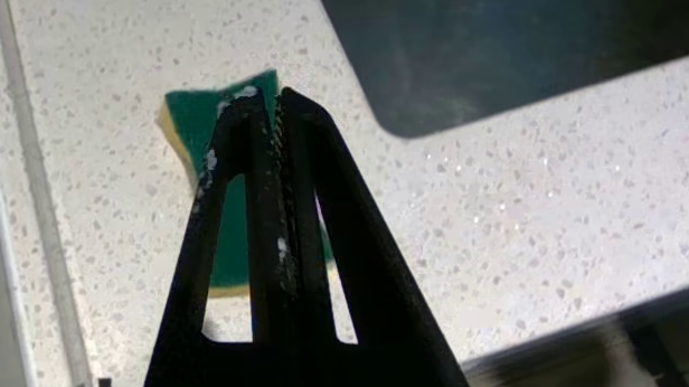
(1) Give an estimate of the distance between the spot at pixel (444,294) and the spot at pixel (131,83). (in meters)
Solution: 0.171 meters.
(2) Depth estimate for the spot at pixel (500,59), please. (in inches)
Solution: 24.8 inches.
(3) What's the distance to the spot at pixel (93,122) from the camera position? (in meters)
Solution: 0.327 meters.
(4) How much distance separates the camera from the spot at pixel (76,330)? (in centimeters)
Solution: 28.5 centimeters.
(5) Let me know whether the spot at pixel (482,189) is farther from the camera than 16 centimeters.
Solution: Yes.
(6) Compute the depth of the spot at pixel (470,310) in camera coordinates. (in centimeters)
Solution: 31.5 centimeters.
